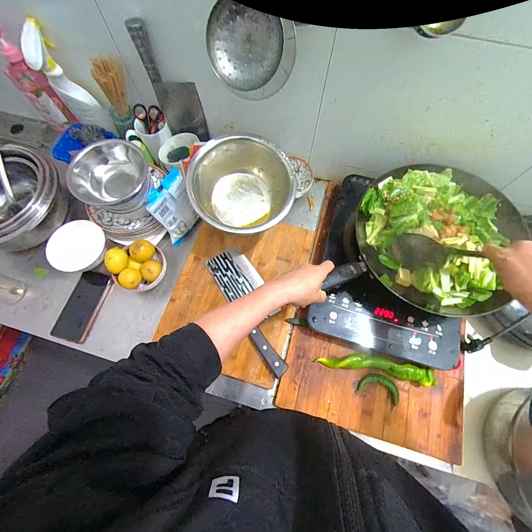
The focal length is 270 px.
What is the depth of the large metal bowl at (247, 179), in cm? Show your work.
Endpoints: (185, 185), (297, 185)
Real size ≈ 23.9 cm
Size in pixels = 297 - 185 = 112 px
Distance from the camera = focal length * real size / size in pixels = 270 * 23.9 / 112 = 57.6 cm
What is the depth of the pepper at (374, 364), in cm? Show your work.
Endpoints: (315, 358), (435, 382)
Real size ≈ 25.1 cm
Size in pixels = sqrt((435 - 315)^2 + (382 - 358)^2) = 122 px
Distance from the camera = focal length * real size / size in pixels = 270 * 25.1 / 122 = 55.5 cm
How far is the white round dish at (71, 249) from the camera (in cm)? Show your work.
Endpoints: (45, 247), (105, 246)
Real size ≈ 13.7 cm
Size in pixels = sqrt((105 - 45)^2 + (247 - 246)^2) = 60 px
Distance from the camera = focal length * real size / size in pixels = 270 * 13.7 / 60 = 61.6 cm
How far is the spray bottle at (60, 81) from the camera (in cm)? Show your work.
Endpoints: (25, 19), (116, 133)
Real size ≈ 35.5 cm
Size in pixels = sqrt((116 - 25)^2 + (133 - 19)^2) = 146 px
Distance from the camera = focal length * real size / size in pixels = 270 * 35.5 / 146 = 65.7 cm
